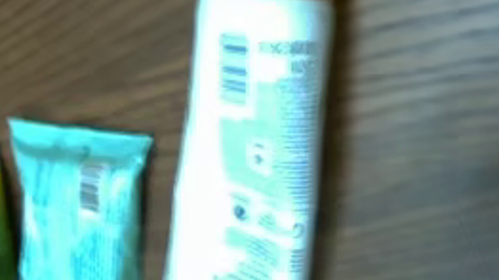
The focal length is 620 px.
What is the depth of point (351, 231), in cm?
25.5
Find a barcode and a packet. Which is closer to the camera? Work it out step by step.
Barcode: pixel (235, 48), depth ≈ 21.2 cm
Packet: pixel (77, 162), depth ≈ 29.8 cm
Comparison: 21.2 < 29.8
Answer: barcode
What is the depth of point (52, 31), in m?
0.31
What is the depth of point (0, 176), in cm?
35.3
